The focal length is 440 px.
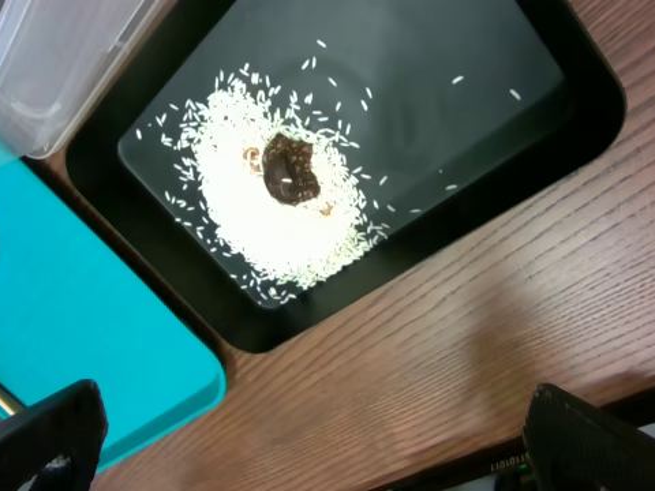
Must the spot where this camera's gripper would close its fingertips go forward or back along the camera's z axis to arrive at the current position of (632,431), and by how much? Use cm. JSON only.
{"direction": "back", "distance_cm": 2.2}

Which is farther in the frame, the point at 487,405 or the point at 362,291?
the point at 487,405

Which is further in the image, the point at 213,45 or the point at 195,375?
the point at 195,375

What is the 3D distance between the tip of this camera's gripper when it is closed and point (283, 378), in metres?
0.294

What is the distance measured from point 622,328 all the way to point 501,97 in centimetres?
17.1

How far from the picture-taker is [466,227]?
0.807 feet

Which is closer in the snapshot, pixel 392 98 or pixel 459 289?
pixel 392 98

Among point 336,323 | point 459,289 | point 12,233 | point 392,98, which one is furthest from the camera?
point 12,233

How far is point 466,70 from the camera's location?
0.775 ft

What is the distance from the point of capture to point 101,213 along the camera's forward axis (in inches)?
11.15

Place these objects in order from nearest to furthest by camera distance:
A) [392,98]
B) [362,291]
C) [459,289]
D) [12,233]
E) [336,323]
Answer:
[392,98], [362,291], [459,289], [336,323], [12,233]

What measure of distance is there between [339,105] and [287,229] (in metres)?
0.090

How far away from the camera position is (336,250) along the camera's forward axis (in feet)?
0.993

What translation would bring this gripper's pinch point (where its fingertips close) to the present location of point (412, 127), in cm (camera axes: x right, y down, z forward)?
(5.2, -10.2, 16.1)

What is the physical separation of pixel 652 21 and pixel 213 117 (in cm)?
23.6

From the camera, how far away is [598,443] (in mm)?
74

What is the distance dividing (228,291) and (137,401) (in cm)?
19.4

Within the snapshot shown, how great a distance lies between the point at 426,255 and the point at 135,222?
19.6cm

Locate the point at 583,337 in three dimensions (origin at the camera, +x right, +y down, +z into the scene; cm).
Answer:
(16.9, 6.1, 29.8)

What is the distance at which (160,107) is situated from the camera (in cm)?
28.2

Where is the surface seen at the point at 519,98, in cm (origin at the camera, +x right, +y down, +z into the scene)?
(10.2, -7.8, 23.8)

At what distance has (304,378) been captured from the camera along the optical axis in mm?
370

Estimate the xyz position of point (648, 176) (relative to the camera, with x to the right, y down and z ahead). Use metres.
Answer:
(0.174, -0.037, 0.244)

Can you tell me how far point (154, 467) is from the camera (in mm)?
483

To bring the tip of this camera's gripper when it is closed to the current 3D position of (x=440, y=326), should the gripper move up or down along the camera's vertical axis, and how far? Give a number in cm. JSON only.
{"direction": "down", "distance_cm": 2.3}

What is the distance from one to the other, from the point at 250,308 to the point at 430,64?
0.209 m

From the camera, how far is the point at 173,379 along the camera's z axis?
0.405 metres
